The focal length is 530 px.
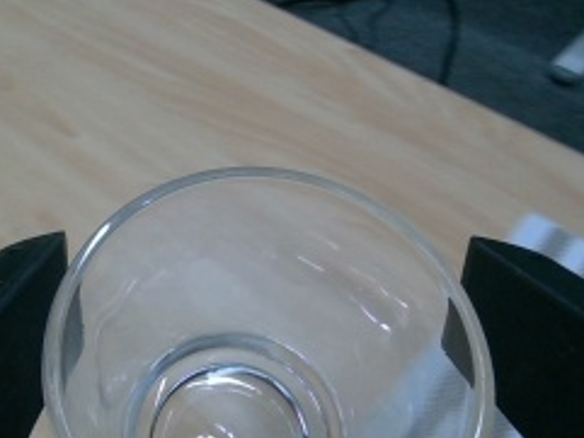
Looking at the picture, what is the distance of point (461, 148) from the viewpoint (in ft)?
1.139

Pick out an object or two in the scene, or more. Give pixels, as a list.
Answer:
- glass (267,352)

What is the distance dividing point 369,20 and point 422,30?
138 millimetres

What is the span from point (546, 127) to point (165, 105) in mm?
1123

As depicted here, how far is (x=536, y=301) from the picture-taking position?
8.5cm

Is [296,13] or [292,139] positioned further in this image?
[296,13]

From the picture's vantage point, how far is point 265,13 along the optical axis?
42.1 cm

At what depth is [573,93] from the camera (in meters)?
1.345

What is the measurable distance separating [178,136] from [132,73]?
0.242 ft

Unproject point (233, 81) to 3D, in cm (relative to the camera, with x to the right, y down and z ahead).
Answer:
(-4.2, -9.6, 37.0)

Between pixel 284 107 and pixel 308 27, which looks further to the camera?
pixel 308 27

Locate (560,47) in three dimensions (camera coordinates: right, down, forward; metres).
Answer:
(0.660, -0.428, 1.449)

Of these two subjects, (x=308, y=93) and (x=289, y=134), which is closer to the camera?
(x=289, y=134)

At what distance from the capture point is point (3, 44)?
37.6 cm

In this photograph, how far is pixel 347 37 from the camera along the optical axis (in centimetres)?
141.7

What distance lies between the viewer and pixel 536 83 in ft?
4.448

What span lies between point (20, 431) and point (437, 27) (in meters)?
1.543

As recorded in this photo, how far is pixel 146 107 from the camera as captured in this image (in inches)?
13.63
